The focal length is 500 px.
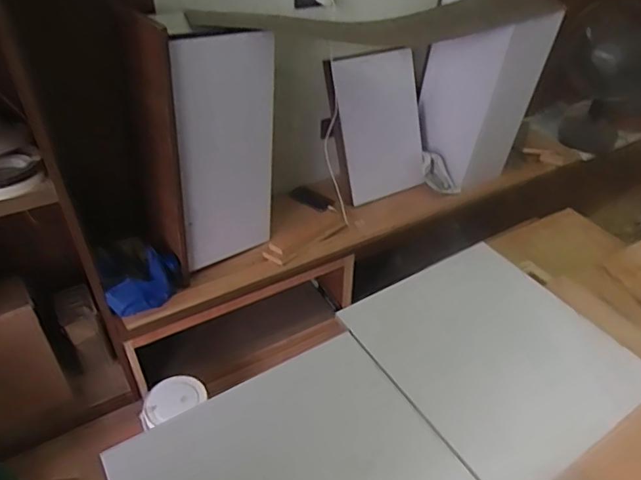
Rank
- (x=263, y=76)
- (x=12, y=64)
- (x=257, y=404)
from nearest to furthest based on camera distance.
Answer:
1. (x=257, y=404)
2. (x=12, y=64)
3. (x=263, y=76)

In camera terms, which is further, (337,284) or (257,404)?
(337,284)

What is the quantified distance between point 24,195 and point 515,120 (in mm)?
1502

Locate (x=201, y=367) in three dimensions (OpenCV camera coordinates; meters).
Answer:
(-0.411, 0.445, 1.783)

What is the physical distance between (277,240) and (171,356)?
0.558m

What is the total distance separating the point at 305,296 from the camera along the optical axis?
1.753 m

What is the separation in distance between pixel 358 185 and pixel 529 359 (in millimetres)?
1021

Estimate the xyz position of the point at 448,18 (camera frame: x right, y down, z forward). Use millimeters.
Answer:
(425, -732, 1647)

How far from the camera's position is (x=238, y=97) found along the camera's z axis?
1474 millimetres

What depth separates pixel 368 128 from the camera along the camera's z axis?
5.998 ft

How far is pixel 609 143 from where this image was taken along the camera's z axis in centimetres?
220.5

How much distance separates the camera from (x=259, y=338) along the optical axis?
5.826ft

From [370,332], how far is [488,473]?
0.374 m

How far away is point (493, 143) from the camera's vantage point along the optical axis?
179.1cm

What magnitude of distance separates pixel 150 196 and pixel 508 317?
1.184 m

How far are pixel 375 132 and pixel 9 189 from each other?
116.2 cm

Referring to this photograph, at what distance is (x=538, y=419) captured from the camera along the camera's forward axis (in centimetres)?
102.0

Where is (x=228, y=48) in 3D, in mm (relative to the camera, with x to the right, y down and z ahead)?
(-231, -486, 1292)

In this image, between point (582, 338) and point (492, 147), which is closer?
point (582, 338)

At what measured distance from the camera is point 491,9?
1.636 meters

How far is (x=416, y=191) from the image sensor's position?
75.17 inches

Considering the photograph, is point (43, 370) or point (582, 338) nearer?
point (582, 338)

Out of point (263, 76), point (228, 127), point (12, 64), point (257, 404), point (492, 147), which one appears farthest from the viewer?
point (492, 147)
